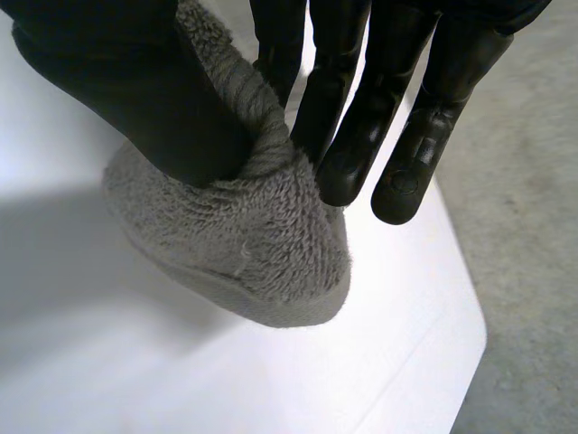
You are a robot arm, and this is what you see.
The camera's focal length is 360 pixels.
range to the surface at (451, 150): 667 mm
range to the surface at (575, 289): 586 mm
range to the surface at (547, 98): 560 mm
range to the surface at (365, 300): 394 mm
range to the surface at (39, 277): 191 mm
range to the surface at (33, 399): 177 mm
